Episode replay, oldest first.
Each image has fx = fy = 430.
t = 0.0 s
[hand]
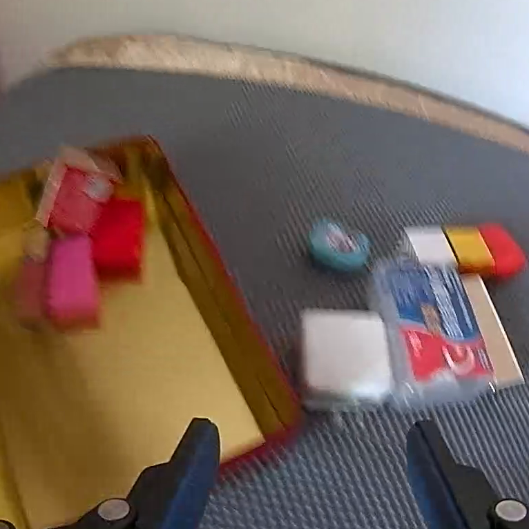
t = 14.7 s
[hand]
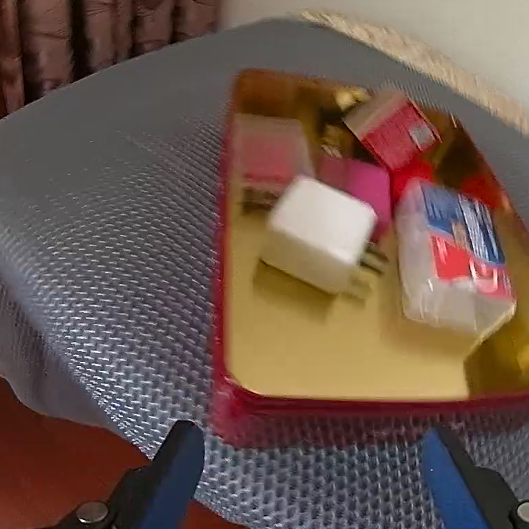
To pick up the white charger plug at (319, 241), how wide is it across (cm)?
A grasp on the white charger plug at (319, 241) requires a jaw opening of about 5.0 centimeters.
